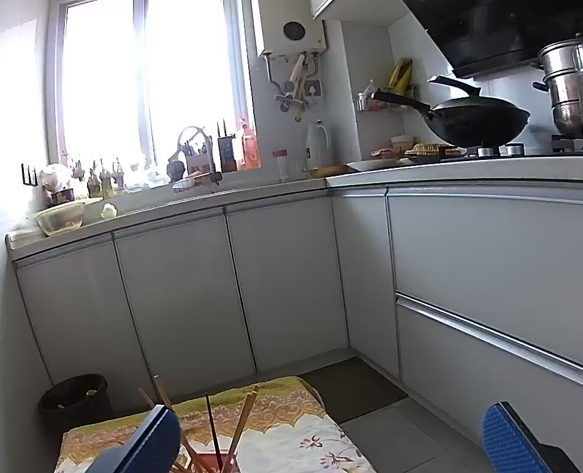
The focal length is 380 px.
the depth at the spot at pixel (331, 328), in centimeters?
149
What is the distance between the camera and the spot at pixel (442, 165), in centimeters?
78
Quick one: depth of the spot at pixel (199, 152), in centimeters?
180
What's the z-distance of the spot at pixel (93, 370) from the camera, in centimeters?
119
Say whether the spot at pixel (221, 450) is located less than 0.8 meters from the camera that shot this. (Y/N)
Y
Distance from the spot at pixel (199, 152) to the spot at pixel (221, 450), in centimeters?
146
